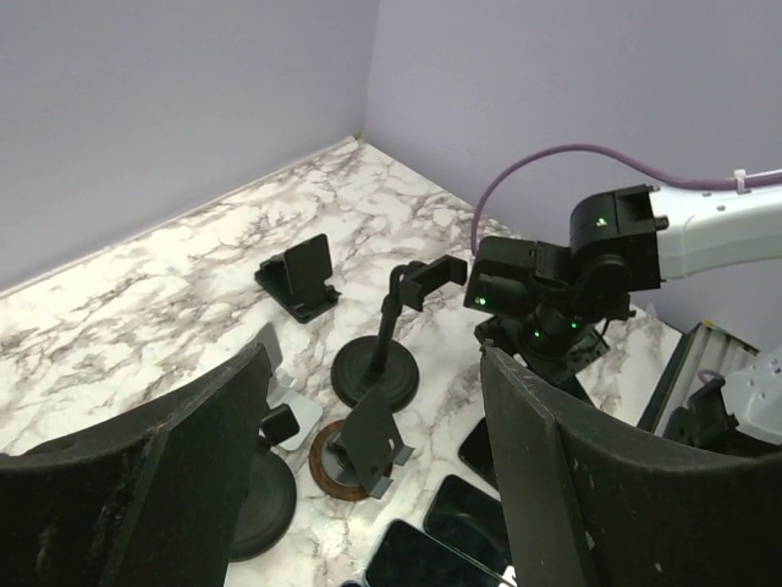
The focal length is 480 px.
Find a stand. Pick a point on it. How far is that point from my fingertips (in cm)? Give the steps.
Where the fingertips would meet: at (373, 359), depth ~ 14.9 cm
Stand: at (354, 453), depth ~ 45.7 cm
Ahead = object depth - fingertip depth = 45.7 - 14.9 = 30.8 cm
Right of the fingertips ~ -3.1 cm
Down from the fingertips ~ 12.8 cm
Total distance = sqrt(ahead**2 + right**2 + down**2) = sqrt(30.8**2 + (-3.1)**2 + 12.8**2) = 33.5 cm
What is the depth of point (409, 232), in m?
0.822
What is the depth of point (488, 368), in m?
0.142
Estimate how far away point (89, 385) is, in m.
0.542
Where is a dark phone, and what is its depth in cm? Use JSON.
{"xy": [411, 559], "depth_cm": 46.8}
